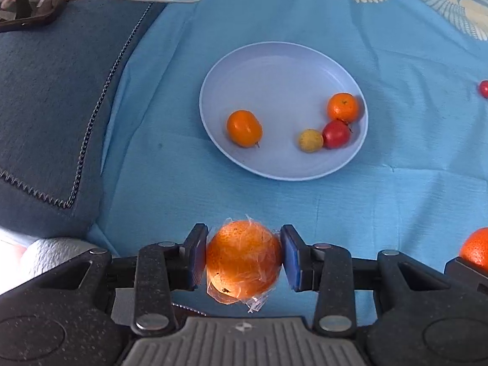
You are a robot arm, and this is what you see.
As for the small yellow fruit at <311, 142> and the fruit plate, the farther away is the fruit plate.
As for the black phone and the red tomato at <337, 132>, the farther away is the red tomato.
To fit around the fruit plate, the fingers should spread 19.8 cm.
